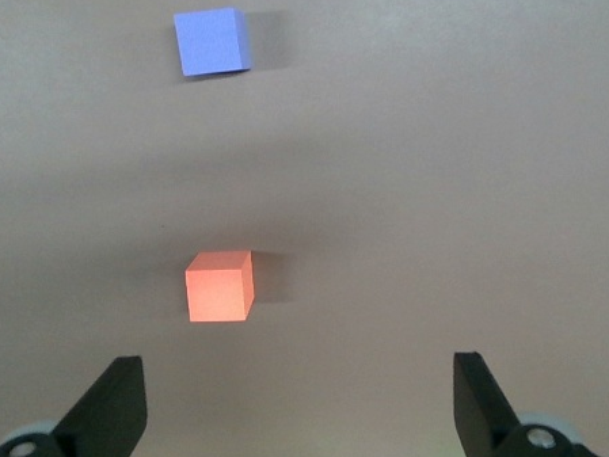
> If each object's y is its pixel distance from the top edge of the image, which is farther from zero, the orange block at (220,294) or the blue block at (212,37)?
the orange block
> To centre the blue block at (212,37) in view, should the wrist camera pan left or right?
left
